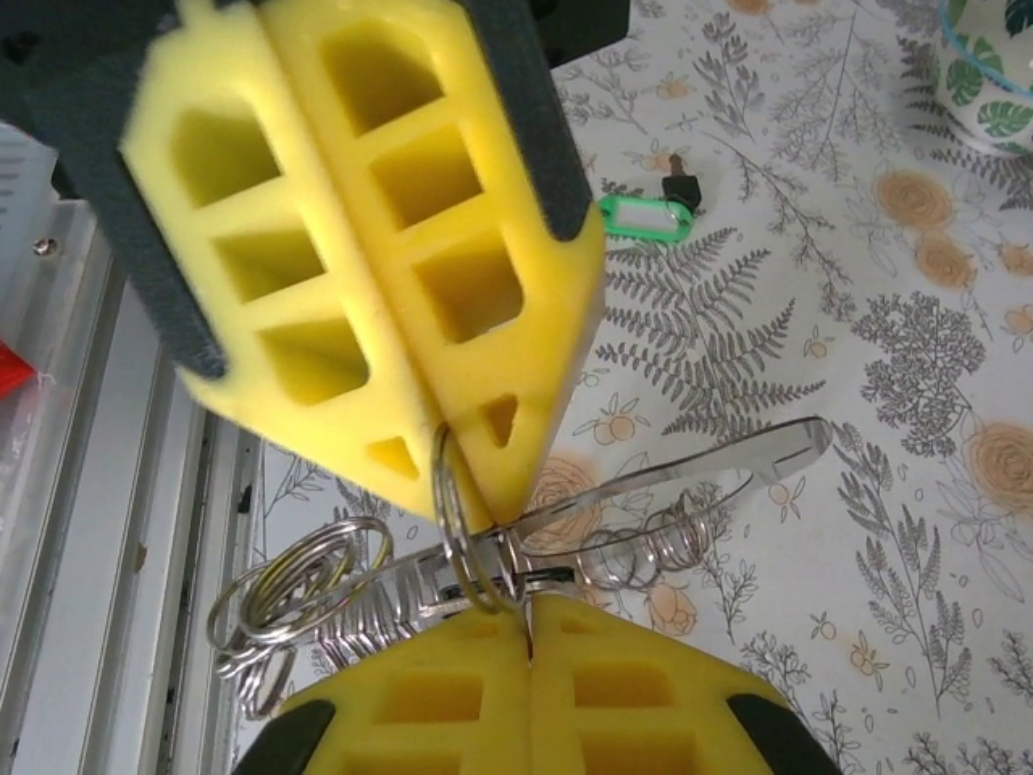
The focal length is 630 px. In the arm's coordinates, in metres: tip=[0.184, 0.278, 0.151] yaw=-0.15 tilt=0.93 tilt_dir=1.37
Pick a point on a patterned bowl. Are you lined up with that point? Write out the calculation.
Patterned bowl: pixel (985, 125)
Spot straight below the gripper: (498, 682)
Offset right in the image ≈ 0.242 m
Offset up in the image ≈ 0.249 m
Image right, in the arm's axes = (cos(yaw), sin(yaw)) = (cos(-0.15), sin(-0.15)) = (0.989, -0.149)
Image up, in the arm's axes = (-sin(yaw), cos(yaw)) = (0.149, 0.989)
Move = offset right × image right + offset up × image up = 0.242 × (0.989, -0.149) + 0.249 × (0.149, 0.989) = (0.276, 0.210) m
Goal = tip + move = (0.184, 0.278) + (0.276, 0.210) = (0.460, 0.488) m
Length of the move = √(0.276² + 0.210²) = 0.347 m
Lined up (within 0.02 m)? 0.347 ≥ 0.02, so no
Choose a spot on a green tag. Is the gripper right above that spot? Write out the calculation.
Green tag: pixel (630, 217)
Spot straight below the gripper: (498, 682)
Offset right in the image ≈ 0.062 m
Offset up in the image ≈ 0.204 m
Image right, in the arm's axes = (cos(yaw), sin(yaw)) = (cos(-0.15), sin(-0.15)) = (0.989, -0.149)
Image up, in the arm's axes = (-sin(yaw), cos(yaw)) = (0.149, 0.989)
Move = offset right × image right + offset up × image up = 0.062 × (0.989, -0.149) + 0.204 × (0.149, 0.989) = (0.092, 0.193) m
Goal = tip + move = (0.184, 0.278) + (0.092, 0.193) = (0.276, 0.471) m
Length of the move = √(0.092² + 0.193²) = 0.214 m
Lined up (within 0.02 m)? 0.214 ≥ 0.02, so no
